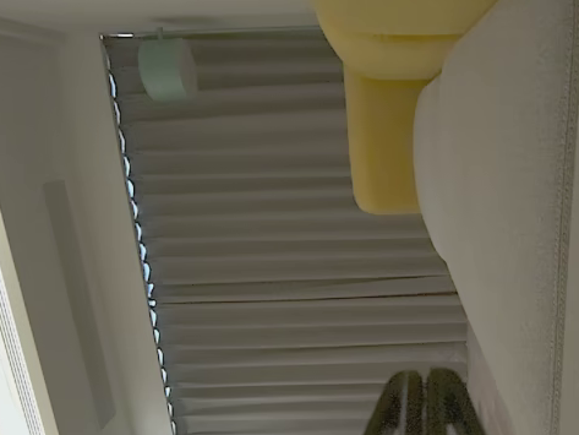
**quick q: the spot at (470, 110) farther from cam than the spot at (131, 64)?**
No

**Taking 7 m as the threshold, is the spot at (309, 202) beyond it from the camera?**
No

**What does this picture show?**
A dim indoor view, apparently turned on its side, with a grey pleated covering, a smooth yellow object, a pale green object and a light grey padded surface, and dark gripper tips at the bottom edge.

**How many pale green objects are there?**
One

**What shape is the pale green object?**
A short cylinder

**Check: the paler grey cushion at (498, 218) nearer than 1 m to camera?**
Yes

